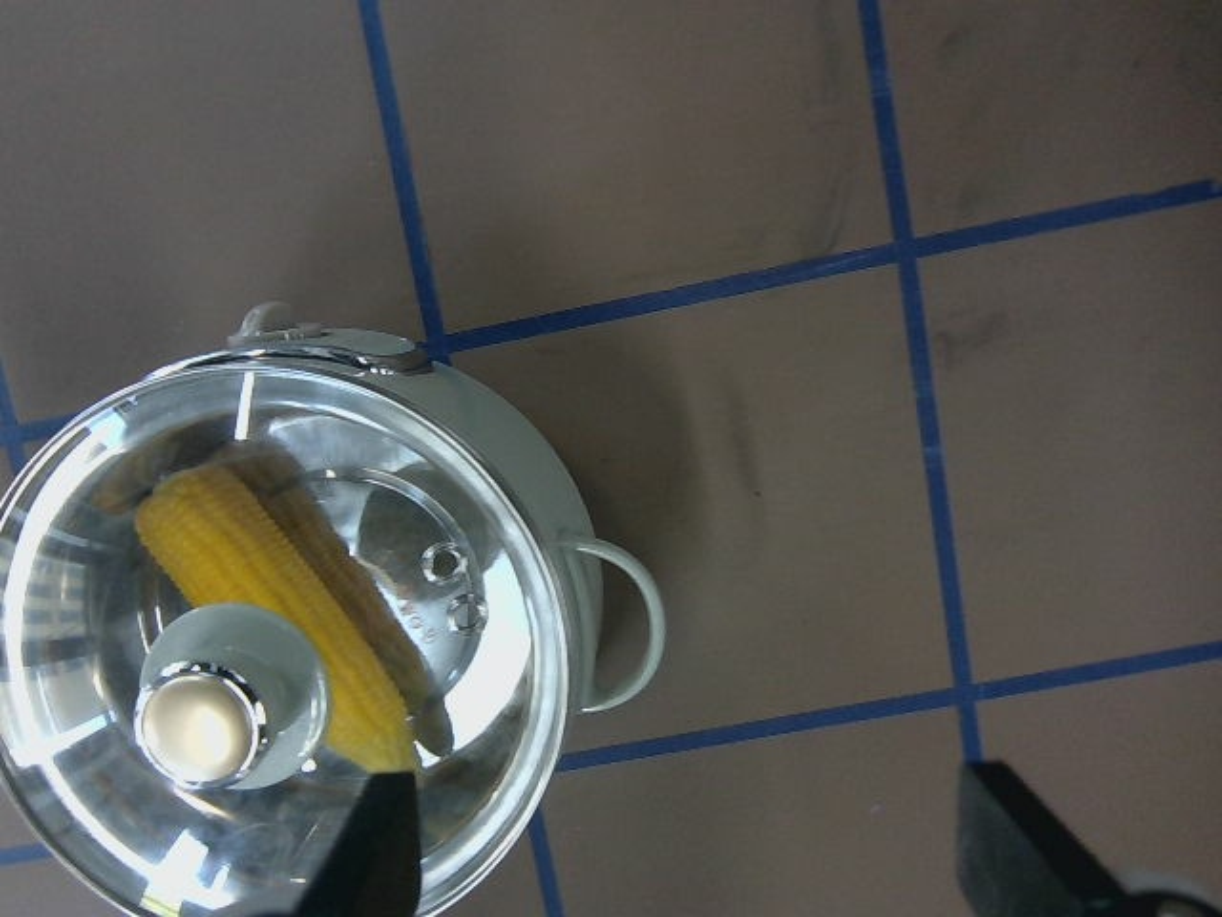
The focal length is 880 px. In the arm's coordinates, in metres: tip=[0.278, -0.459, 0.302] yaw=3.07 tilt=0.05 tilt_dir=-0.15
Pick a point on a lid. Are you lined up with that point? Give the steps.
Lid: at (172, 822)
Where the gripper would land: (669, 517)
Error right in the picture ≈ -0.208 m
Error up in the picture ≈ -0.107 m
Picture right, in the arm's axes = (cos(yaw), sin(yaw)) = (cos(3.07), sin(3.07)) = (-0.997, 0.072)
Picture up, in the arm's axes = (-sin(yaw), cos(yaw)) = (-0.072, -0.997)
Move = error right × picture right + error up × picture up = -0.208 × (-0.997, 0.072) + (-0.107) × (-0.072, -0.997) = (0.215, 0.092) m
New position = tip + move = (0.278, -0.459) + (0.215, 0.092) = (0.493, -0.367) m
Length of the move = √(0.215² + 0.092²) = 0.234 m
Lined up (within 0.02 m)? 0.234 ≥ 0.02, so no
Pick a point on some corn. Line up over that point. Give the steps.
Corn: at (201, 524)
Where the gripper would land: (669, 517)
Error right in the picture ≈ -0.200 m
Error up in the picture ≈ 0.014 m
Picture right, in the arm's axes = (cos(yaw), sin(yaw)) = (cos(3.07), sin(3.07)) = (-0.997, 0.072)
Picture up, in the arm's axes = (-sin(yaw), cos(yaw)) = (-0.072, -0.997)
Move = error right × picture right + error up × picture up = -0.200 × (-0.997, 0.072) + 0.014 × (-0.072, -0.997) = (0.198, -0.028) m
New position = tip + move = (0.278, -0.459) + (0.198, -0.028) = (0.476, -0.487) m
Length of the move = √(0.198² + (-0.028)²) = 0.200 m
Lined up already (within 0.02 m)? 0.200 ≥ 0.02, so no
